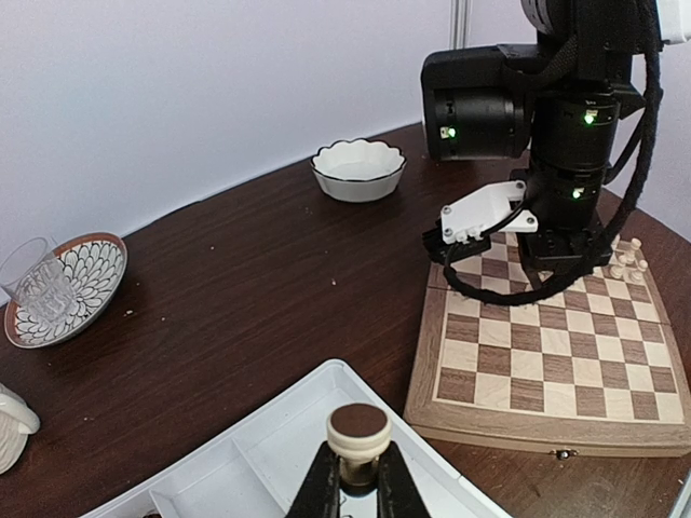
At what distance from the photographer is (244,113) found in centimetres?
54.0

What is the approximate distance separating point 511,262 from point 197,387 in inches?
13.77

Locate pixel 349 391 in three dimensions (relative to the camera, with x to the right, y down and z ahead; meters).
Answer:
(-0.005, 0.099, 0.285)

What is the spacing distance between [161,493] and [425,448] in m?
0.203

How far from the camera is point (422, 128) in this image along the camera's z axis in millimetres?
714

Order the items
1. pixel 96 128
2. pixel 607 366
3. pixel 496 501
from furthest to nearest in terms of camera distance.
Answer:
pixel 96 128, pixel 607 366, pixel 496 501

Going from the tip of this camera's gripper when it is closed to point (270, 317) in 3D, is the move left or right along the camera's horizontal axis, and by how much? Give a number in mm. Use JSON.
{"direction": "left", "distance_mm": 90}

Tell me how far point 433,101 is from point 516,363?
223 mm

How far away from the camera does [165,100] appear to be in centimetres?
45.0

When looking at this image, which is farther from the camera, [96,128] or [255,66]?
[255,66]

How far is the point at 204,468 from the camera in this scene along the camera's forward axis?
9.27 inches

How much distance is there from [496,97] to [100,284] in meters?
0.487

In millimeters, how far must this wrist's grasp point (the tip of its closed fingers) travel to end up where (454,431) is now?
189

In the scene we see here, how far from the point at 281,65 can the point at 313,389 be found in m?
0.511

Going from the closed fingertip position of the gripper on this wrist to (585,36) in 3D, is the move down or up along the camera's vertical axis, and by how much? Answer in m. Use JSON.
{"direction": "up", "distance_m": 0.165}

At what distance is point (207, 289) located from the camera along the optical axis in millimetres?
401

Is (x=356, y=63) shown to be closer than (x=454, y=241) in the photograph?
No

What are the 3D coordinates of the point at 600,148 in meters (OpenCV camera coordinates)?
(0.147, -0.073, 0.175)

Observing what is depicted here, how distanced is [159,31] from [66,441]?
52.7 centimetres

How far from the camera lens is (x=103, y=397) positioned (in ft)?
0.965

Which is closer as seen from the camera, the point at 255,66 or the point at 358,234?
the point at 358,234

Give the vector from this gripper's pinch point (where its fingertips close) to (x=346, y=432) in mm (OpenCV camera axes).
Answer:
(-3, -15, -14)

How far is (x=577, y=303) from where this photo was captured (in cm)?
32.9

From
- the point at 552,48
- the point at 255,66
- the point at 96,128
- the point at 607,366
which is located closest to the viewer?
the point at 552,48

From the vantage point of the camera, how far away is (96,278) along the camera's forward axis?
40.8 cm

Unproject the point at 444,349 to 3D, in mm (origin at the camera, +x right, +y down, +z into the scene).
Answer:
(77, 69, 303)

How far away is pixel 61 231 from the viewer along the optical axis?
0.436 meters
